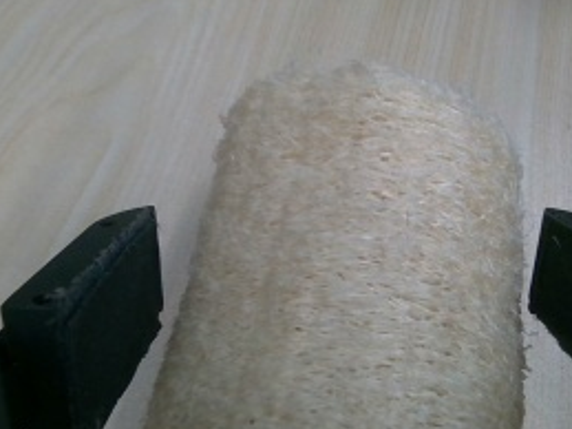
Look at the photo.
The spot at pixel (47,36) is at a depth of 166 millimetres.
From the spot at pixel (451,321) to the spot at pixel (491,414) it is 13 millimetres.
The distance between the camera and the spot at pixel (491,414) comes out to 64 millimetres.
